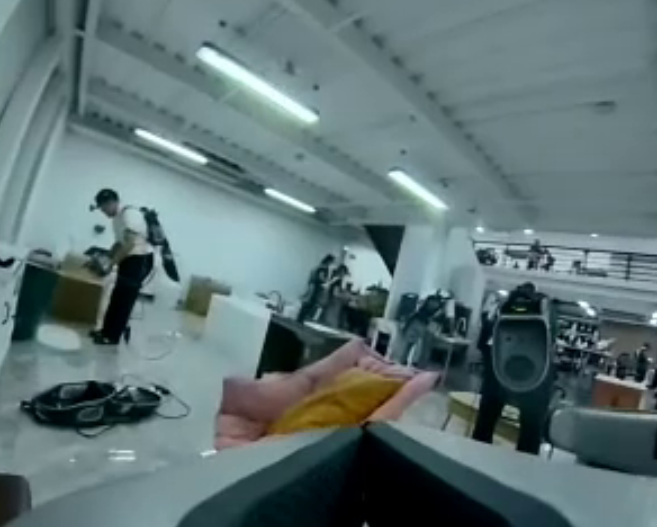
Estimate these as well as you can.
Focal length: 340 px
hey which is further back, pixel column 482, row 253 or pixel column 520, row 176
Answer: Pixel column 482, row 253.
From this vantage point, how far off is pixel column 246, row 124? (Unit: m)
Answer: 4.39 m.
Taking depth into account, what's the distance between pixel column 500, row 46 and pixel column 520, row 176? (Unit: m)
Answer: 2.12 m.
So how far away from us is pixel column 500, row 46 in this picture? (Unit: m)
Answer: 1.95 m.
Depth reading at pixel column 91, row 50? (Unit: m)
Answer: 2.94 m.
